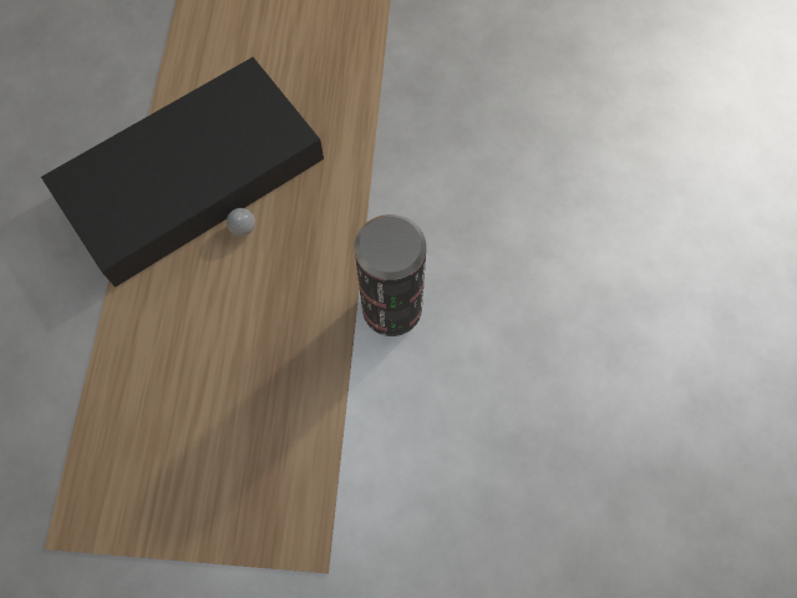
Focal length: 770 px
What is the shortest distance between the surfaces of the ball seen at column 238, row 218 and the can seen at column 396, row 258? 0.120 meters.
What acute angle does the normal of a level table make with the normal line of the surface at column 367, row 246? 0°.
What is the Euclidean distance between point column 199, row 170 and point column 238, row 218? 0.058 meters.
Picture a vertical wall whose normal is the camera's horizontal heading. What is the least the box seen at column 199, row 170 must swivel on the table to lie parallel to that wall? 36°.
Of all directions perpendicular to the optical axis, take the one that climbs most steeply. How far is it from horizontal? 22°.
